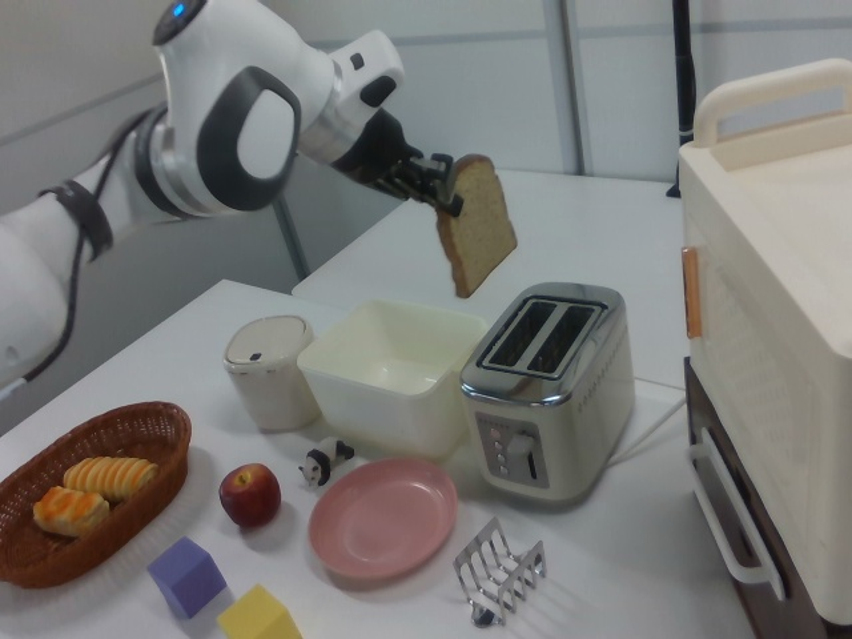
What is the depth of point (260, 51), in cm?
64.7
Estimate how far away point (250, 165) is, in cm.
63.2
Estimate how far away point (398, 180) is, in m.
0.806
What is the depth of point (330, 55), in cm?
74.1
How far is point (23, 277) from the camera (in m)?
0.507
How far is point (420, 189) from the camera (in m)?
0.827
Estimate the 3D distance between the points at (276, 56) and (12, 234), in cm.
25.4
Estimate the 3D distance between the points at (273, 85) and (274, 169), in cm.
6.7
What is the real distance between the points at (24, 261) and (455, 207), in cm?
46.5
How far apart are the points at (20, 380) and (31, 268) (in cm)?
7.3
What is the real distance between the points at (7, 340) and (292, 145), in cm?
26.8
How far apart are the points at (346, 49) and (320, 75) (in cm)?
5.7
